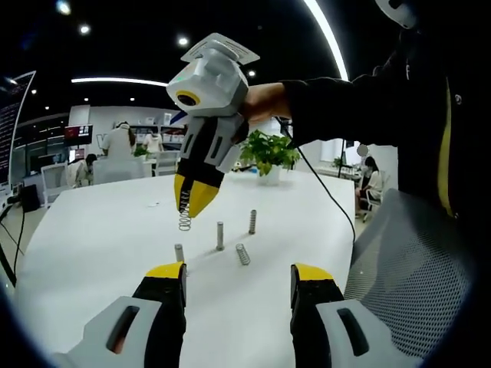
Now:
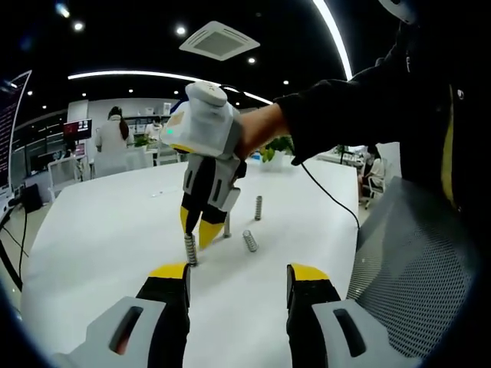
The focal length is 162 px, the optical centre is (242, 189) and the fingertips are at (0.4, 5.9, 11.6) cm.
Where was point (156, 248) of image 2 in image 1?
[150, 257]
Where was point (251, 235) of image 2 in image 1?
[244, 249]
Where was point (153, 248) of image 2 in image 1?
[146, 257]
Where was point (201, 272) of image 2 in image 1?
[194, 282]
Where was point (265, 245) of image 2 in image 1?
[259, 259]
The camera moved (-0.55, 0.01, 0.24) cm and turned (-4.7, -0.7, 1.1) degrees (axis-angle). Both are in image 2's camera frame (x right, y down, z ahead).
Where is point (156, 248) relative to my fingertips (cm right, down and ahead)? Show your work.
In image 1: (150, 257)
Lens distortion: too large to triangulate
Depth ≈ 25.5 cm
Right of the camera ≈ -15.7 cm
Down from the camera ≈ 10.7 cm
Offset = (right, down, depth) - fingertips = (-15.7, 10.7, 25.5) - (0.4, 5.9, 11.6) = (-16.1, 4.8, 13.9) cm
Between the fingers? no
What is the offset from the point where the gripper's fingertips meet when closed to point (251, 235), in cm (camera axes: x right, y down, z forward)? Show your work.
In image 1: (244, 249)
Lens distortion: small
With the camera's turn undone = (244, 249) rotated by (4.7, 0.7, -1.1) degrees = (247, 234)
Shift in x = 247 - 251 = -4 px, too small to triangulate
Depth ≈ 30.3 cm
Right of the camera ≈ 1.8 cm
Down from the camera ≈ 8.9 cm
Offset = (right, down, depth) - fingertips = (1.8, 8.9, 30.3) - (0.4, 5.9, 11.6) = (1.4, 3.0, 18.7) cm
Between the fingers? no
